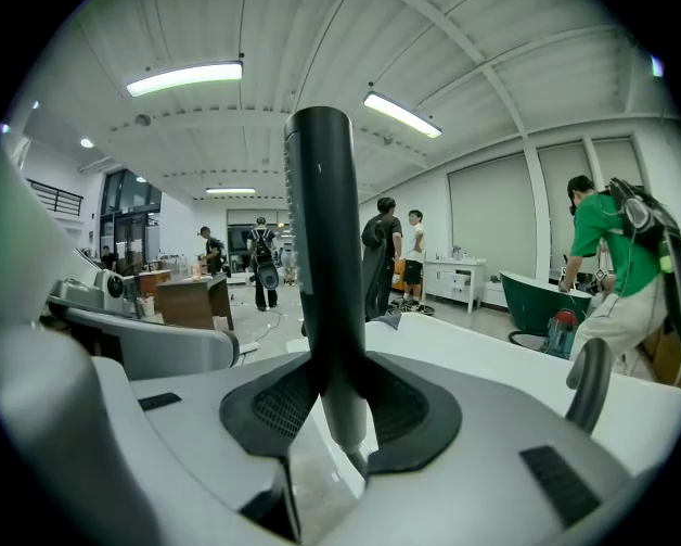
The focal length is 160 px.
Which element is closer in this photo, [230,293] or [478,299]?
[478,299]

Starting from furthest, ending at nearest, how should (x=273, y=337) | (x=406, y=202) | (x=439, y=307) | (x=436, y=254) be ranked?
(x=406, y=202) > (x=436, y=254) > (x=439, y=307) > (x=273, y=337)

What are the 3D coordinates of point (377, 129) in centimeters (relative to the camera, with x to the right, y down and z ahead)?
(58.3, -226.4, 206.1)

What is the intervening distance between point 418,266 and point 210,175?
4.794 metres

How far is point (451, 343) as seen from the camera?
2.135 feet

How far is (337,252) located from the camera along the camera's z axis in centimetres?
6.5

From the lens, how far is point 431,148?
93.81 inches

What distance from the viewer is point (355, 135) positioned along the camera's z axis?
2055 millimetres

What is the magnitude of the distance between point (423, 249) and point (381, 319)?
2.065 metres

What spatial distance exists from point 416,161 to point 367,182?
182.0cm

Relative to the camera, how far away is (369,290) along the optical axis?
3.420 feet

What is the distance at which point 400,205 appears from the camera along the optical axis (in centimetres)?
391.1

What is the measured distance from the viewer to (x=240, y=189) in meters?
3.358

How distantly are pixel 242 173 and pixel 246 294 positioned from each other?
9.578 ft

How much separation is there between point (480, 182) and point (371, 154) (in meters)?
2.131

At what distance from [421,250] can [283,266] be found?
4.052m

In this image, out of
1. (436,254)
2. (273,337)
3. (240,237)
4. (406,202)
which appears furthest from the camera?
(240,237)

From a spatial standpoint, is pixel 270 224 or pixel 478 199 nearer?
pixel 478 199

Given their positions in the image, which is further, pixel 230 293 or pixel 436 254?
pixel 230 293

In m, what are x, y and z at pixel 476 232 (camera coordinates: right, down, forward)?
(2.414, -0.713, 2.362)

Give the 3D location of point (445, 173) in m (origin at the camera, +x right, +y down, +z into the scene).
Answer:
(2.125, -2.036, 2.684)

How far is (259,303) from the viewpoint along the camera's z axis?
8.855 feet

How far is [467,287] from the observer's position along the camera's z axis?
211.8 cm
